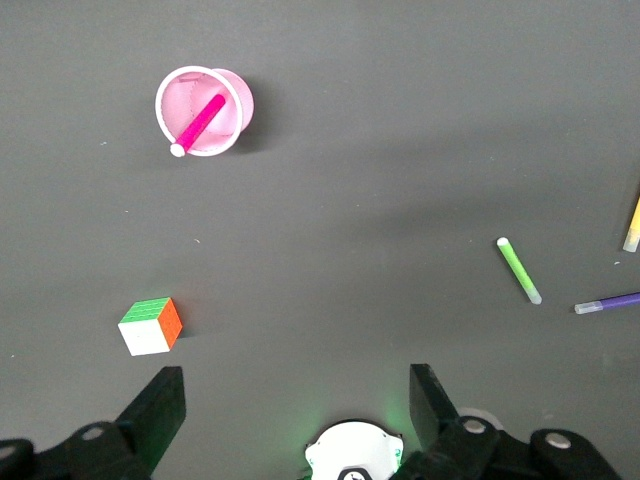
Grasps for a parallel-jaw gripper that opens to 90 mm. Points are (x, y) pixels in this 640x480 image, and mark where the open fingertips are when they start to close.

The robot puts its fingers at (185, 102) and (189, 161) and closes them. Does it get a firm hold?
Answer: Yes

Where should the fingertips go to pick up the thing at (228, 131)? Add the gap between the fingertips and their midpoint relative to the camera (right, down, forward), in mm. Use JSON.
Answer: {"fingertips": [[196, 89], [203, 170]], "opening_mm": 87, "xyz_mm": [-134, -123, 422]}

